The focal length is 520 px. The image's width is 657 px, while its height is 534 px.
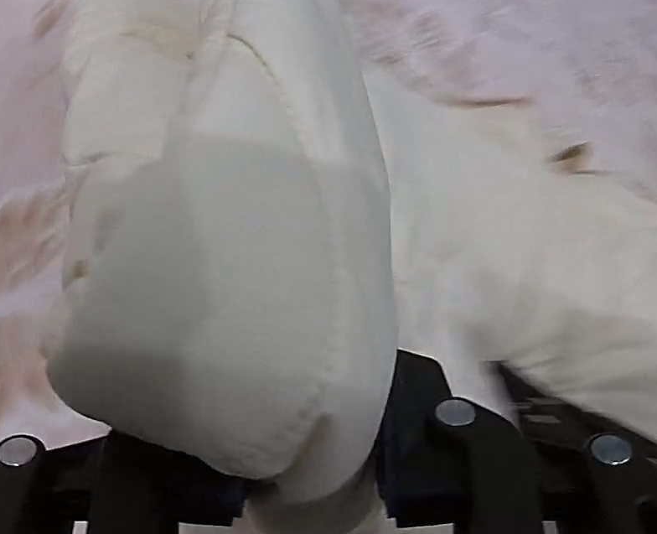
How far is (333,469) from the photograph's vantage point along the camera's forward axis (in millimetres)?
79

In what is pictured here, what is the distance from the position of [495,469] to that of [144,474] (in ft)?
0.17

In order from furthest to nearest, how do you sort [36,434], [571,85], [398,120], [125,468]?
[571,85] → [398,120] → [36,434] → [125,468]

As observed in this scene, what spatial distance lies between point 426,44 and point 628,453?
380mm

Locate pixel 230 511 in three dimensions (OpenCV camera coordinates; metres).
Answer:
(-0.014, 0.038, 0.072)

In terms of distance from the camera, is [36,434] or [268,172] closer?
[268,172]

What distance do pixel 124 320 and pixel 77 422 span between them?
0.488 ft

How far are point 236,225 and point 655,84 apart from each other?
738 millimetres

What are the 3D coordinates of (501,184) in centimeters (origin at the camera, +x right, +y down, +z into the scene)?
(10.7, -4.8, 30.3)

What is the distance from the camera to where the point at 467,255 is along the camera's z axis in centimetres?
27.0

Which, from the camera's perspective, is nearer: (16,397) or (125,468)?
(125,468)

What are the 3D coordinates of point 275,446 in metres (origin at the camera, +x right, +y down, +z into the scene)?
(-0.008, 0.027, 0.073)

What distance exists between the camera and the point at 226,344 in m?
0.07

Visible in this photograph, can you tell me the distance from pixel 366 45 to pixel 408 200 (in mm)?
152

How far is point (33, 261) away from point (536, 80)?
437 mm

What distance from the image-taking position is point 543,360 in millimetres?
271

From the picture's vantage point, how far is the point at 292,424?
2.86 inches

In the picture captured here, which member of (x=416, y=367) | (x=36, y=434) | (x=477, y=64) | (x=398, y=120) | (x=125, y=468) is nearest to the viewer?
(x=125, y=468)

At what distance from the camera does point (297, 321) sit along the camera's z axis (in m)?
0.07

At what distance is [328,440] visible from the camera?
0.08 meters

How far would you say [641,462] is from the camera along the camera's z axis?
68 millimetres

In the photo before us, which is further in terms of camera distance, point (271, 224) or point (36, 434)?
point (36, 434)

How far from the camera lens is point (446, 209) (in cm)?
27.6
